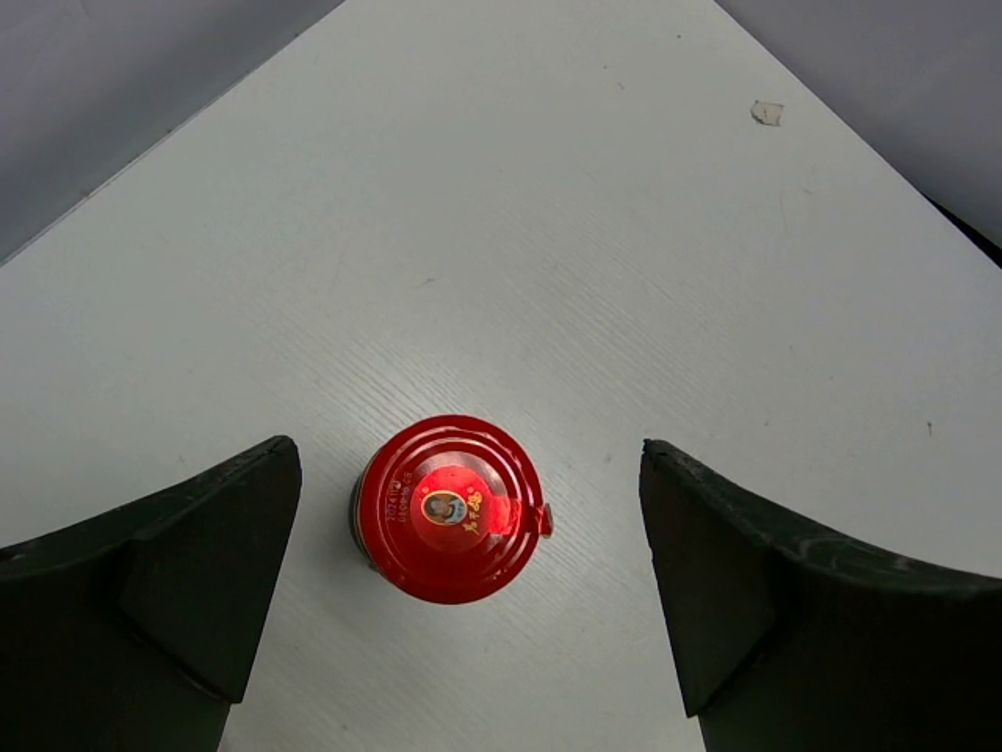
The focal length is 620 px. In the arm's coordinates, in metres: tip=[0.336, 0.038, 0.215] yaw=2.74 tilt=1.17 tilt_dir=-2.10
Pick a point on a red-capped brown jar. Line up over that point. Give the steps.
Red-capped brown jar: at (450, 516)
Spot straight below the gripper: (417, 480)
Offset right in the image ~ 0.012 m
Offset up in the image ~ -0.012 m
Image right, in the arm's axes = (cos(yaw), sin(yaw)) = (cos(2.74), sin(2.74)) = (-0.920, 0.391)
Image up, in the arm's axes = (-sin(yaw), cos(yaw)) = (-0.391, -0.920)
Move = offset right * image right + offset up * image up = 0.012 * (-0.920, 0.391) + (-0.012) * (-0.391, -0.920) = (-0.006, 0.016) m
New position = tip + move = (0.336, 0.038) + (-0.006, 0.016) = (0.330, 0.054) m
Distance to move = sqrt((-0.006)**2 + 0.016**2) = 0.017 m
Lined up to begin with (within 0.02 m)? 0.017 < 0.02, so yes
